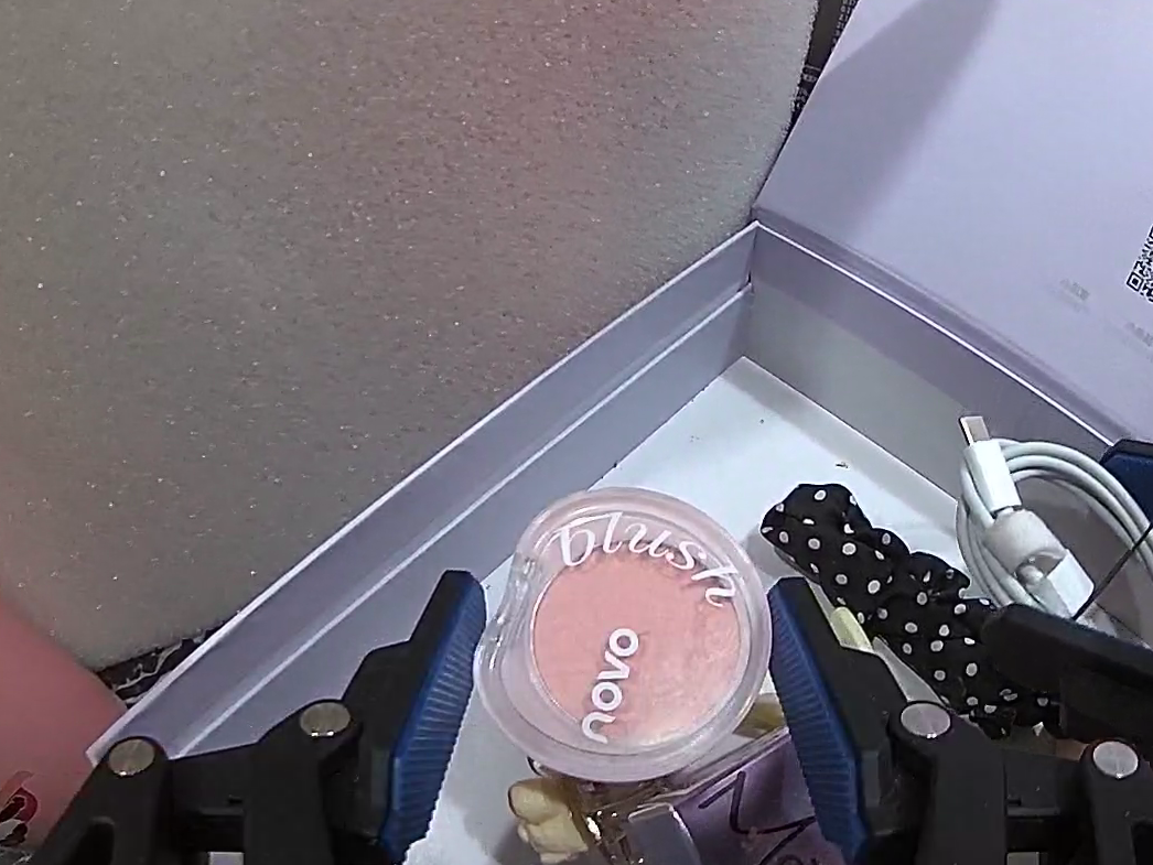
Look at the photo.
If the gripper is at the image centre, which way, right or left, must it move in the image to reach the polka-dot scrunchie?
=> right
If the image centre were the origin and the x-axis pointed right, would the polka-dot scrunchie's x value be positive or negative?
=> positive
